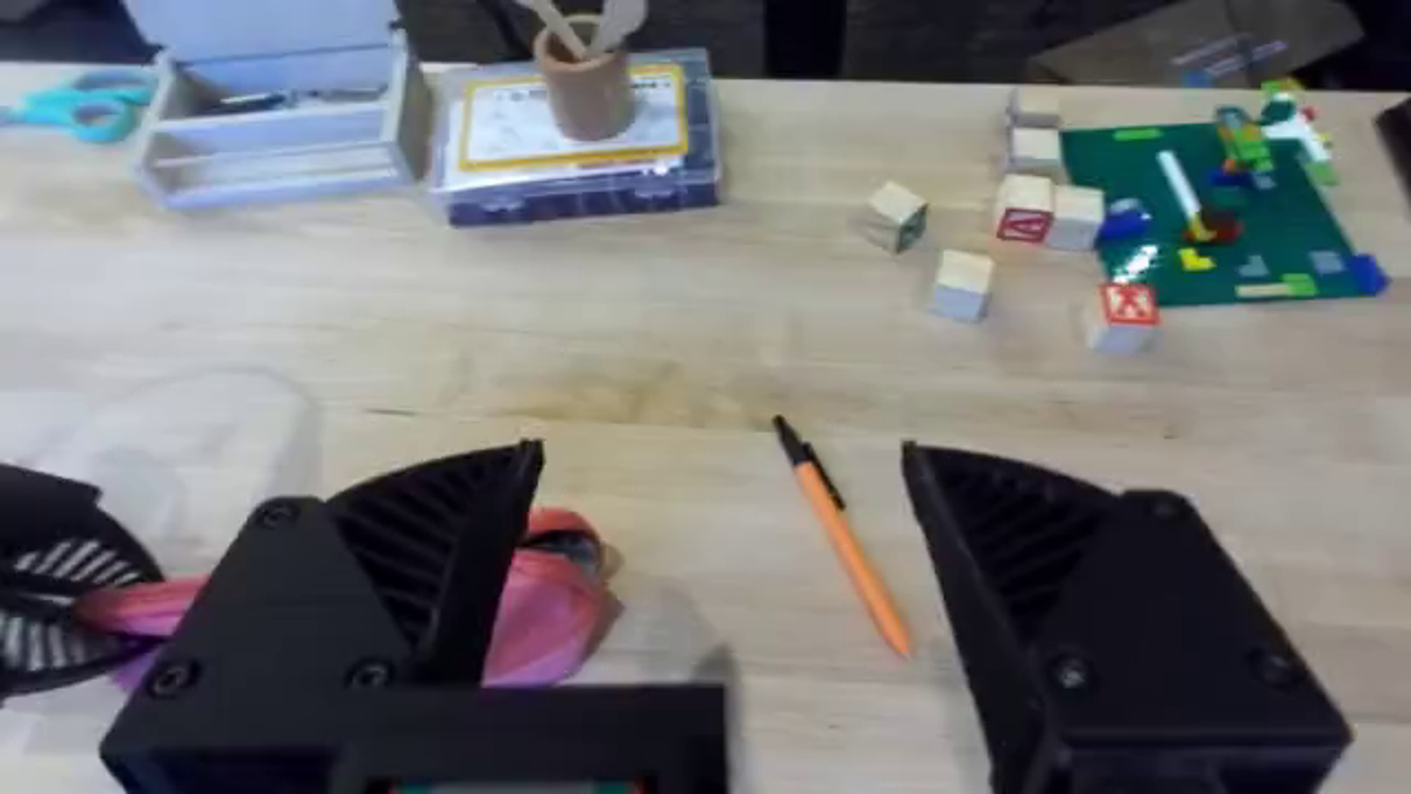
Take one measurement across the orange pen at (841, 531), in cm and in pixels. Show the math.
Physical size ≈ 14.5 cm
Edge pixels: (779, 418), (908, 653)
Size in pixels = √((908 - 779)² + (653 - 418)²) = 268 px
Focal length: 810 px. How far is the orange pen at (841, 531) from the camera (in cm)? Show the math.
Distance from the camera = focal length × physical size / size in pixels = 810 × 14.5 / 268 = 43.8 cm
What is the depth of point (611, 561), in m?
0.437
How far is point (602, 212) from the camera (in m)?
0.564
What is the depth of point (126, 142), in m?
0.631
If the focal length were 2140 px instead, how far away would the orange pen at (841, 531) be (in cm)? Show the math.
Distance from the camera = focal length × physical size / size in pixels = 2140 × 14.5 / 268 = 115.8 cm
